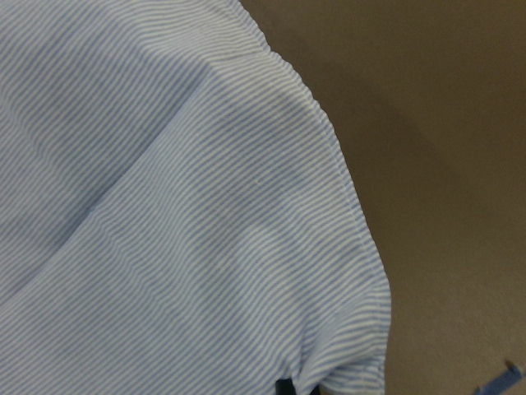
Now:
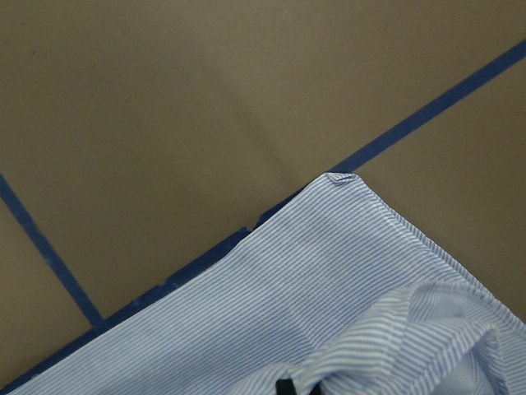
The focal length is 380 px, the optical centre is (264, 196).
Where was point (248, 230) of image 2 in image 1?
out of view
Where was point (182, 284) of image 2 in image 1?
out of view
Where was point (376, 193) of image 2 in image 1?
out of view
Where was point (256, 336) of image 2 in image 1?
out of view
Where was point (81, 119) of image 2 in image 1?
out of view
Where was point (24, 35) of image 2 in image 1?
out of view
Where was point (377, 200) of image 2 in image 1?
out of view
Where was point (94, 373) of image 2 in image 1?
out of view
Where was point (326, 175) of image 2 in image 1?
out of view
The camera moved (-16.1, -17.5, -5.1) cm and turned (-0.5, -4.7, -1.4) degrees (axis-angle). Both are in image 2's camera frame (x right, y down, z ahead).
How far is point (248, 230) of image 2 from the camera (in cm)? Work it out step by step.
Match in image 1: out of view, so can't triangulate
Depth ≈ 26.0 cm
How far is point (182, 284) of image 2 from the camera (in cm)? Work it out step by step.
Match in image 1: out of view, so can't triangulate
Depth ≈ 26.4 cm
